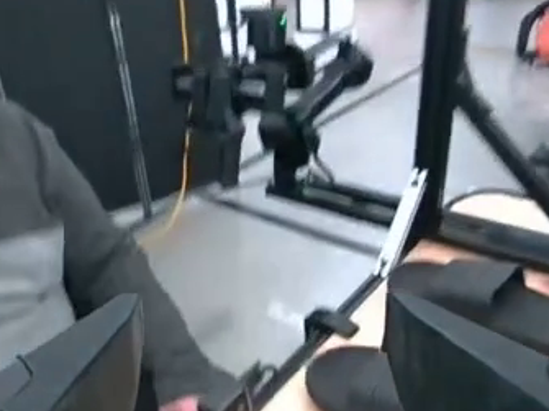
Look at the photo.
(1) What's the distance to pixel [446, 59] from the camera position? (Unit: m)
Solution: 0.641
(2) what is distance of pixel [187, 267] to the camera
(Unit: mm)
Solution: 2007
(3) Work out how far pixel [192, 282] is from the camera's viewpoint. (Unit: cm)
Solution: 192.2
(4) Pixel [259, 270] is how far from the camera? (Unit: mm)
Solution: 1961
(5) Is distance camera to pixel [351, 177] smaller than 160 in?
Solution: yes
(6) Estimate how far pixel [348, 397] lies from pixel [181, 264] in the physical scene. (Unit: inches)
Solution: 62.7
